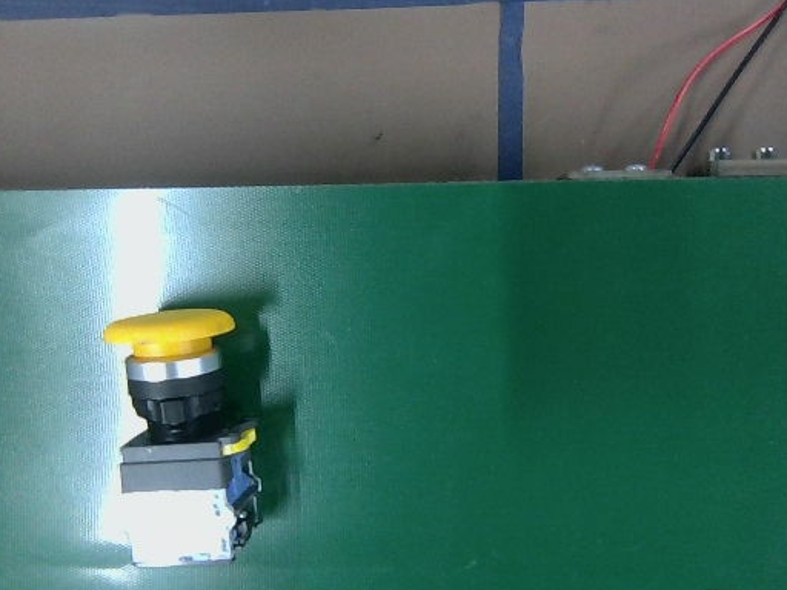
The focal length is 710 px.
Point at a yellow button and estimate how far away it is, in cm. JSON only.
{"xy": [175, 332], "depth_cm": 21.8}
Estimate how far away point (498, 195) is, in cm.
23.0
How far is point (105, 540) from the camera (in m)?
0.250
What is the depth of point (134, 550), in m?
0.226
